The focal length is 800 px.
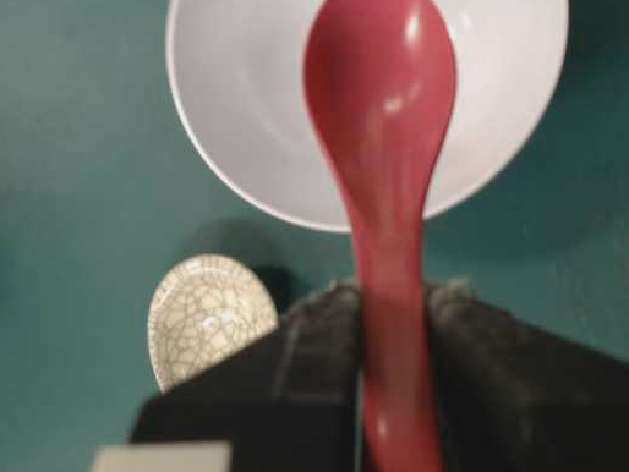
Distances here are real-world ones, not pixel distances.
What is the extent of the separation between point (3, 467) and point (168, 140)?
188 millimetres

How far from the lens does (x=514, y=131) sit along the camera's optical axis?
0.282 m

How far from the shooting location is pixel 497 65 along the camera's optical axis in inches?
12.58

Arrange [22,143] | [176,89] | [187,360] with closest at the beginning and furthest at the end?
[176,89] < [187,360] < [22,143]

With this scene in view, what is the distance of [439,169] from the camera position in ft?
1.025

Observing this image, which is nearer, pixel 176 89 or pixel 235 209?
pixel 176 89

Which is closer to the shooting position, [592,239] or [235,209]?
[592,239]

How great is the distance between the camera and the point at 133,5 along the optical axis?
393mm

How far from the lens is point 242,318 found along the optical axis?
14.22 inches

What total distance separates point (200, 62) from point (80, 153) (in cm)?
10.4

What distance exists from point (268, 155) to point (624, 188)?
147 millimetres

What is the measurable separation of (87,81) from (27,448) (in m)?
0.187

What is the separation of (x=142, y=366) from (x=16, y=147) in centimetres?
13.0

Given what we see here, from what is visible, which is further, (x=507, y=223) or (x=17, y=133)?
(x=17, y=133)

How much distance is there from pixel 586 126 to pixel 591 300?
0.072 metres

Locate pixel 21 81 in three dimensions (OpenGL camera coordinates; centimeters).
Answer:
(-14.9, 7.9, -41.0)

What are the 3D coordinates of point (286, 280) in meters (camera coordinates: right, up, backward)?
(-0.013, -0.021, -0.365)

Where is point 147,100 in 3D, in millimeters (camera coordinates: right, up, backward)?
(-81, 65, -389)

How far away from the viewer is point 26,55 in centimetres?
40.9

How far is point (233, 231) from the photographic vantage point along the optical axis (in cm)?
37.3

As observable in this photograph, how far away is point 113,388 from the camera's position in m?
0.388

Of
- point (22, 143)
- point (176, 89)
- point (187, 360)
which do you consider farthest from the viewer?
point (22, 143)

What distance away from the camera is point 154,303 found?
1.161ft
